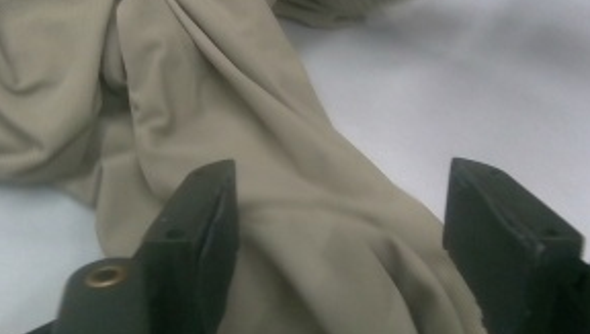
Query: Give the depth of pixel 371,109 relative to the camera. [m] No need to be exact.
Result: 0.23
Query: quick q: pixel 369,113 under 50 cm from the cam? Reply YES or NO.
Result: YES.
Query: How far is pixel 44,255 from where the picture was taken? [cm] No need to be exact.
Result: 16
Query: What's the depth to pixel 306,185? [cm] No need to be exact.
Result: 18
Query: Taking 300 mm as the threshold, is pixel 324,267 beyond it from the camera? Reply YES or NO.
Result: NO.
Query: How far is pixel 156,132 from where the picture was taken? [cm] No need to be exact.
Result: 18
